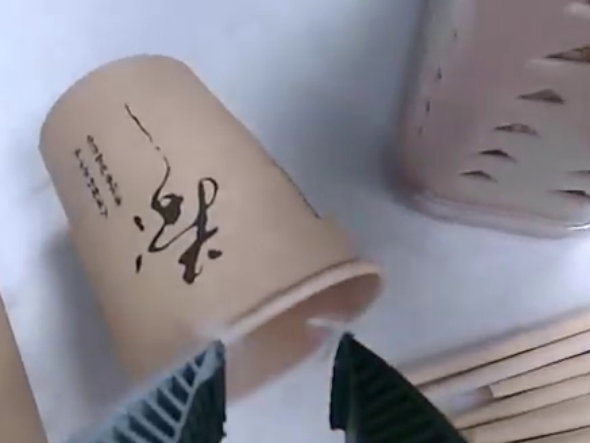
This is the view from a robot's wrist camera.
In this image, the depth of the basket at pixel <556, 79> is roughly 0.114 metres.
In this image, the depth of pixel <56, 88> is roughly 0.223 metres.
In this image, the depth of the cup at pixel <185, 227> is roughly 0.135 metres.
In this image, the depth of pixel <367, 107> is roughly 0.214 metres.
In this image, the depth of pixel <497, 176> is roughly 0.164 metres.
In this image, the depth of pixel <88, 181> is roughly 0.150 metres.
